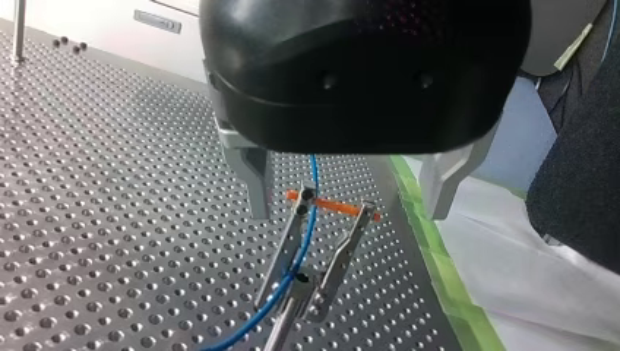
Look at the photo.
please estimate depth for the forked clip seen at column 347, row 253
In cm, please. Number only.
18.5
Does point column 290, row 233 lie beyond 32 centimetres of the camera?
no
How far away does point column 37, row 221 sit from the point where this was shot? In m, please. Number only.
0.345
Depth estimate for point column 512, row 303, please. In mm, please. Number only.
493
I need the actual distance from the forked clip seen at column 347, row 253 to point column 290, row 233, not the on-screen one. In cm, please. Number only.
2.7
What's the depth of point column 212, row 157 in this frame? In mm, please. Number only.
545
